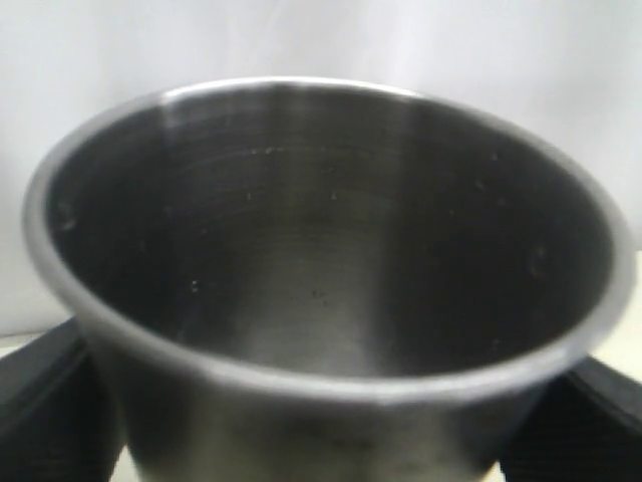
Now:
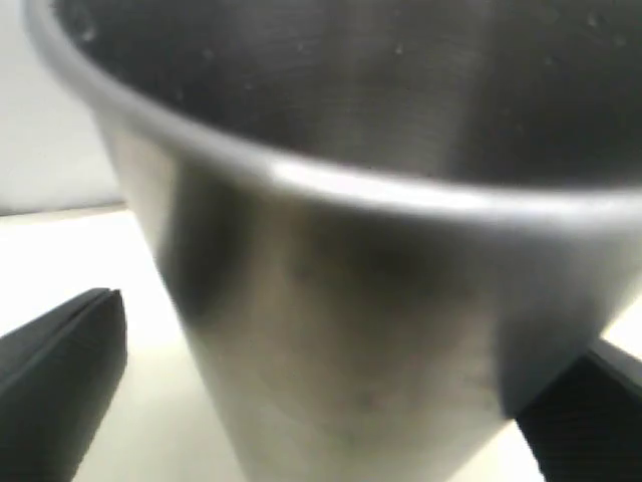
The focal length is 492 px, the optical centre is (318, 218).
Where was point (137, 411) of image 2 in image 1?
out of view
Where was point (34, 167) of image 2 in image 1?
out of view
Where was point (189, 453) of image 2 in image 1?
out of view
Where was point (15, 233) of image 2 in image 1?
out of view
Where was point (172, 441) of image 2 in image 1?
out of view
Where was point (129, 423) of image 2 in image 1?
out of view
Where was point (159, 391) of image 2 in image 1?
out of view
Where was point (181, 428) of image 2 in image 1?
out of view
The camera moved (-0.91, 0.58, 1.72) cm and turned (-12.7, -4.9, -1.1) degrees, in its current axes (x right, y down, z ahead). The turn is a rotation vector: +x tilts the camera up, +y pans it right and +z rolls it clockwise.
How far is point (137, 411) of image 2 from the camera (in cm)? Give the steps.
In image 1: out of view, so can't triangulate
Estimated depth: about 16.3 cm
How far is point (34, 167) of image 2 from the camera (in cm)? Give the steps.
In image 1: out of view, so can't triangulate
Estimated depth: about 20.9 cm
